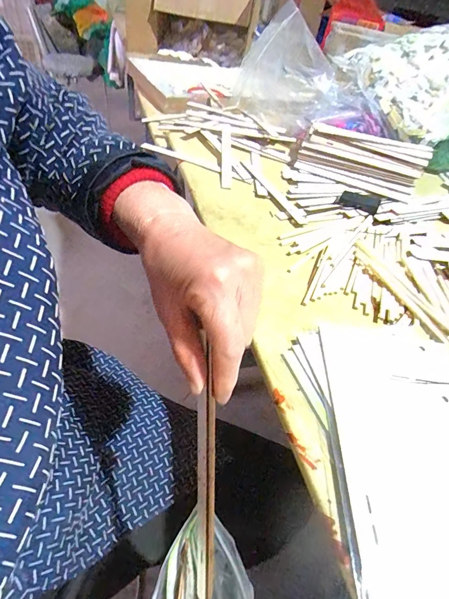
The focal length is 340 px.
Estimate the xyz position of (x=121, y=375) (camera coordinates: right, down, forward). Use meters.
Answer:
(-0.139, 0.103, 0.463)

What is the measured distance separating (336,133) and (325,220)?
0.208 m

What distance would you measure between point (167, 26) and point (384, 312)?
1.277 meters

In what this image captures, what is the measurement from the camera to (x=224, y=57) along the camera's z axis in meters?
1.096

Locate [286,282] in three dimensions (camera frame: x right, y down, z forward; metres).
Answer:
(0.070, -0.019, 0.388)

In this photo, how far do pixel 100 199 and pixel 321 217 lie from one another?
1.095 feet

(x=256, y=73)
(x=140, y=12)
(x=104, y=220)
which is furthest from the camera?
(x=140, y=12)

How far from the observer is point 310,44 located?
0.559 meters

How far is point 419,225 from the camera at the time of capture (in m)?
0.518

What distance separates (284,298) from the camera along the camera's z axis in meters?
0.368

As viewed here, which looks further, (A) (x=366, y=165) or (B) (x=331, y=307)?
(A) (x=366, y=165)

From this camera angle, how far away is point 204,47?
1.106 metres

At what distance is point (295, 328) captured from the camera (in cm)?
33.5

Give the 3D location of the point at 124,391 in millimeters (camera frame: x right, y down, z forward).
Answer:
(-129, 119, 443)

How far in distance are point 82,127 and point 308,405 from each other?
30.6 centimetres

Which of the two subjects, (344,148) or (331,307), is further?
(344,148)

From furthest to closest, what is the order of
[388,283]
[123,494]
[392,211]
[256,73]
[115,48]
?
[115,48], [256,73], [392,211], [388,283], [123,494]

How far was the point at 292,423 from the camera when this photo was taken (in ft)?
0.884

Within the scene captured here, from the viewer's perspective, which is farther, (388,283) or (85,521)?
(388,283)

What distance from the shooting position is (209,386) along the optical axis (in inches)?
8.92

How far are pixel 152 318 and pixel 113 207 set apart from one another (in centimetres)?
91.1

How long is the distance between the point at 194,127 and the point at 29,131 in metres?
0.428

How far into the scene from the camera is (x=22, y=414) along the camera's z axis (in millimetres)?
152
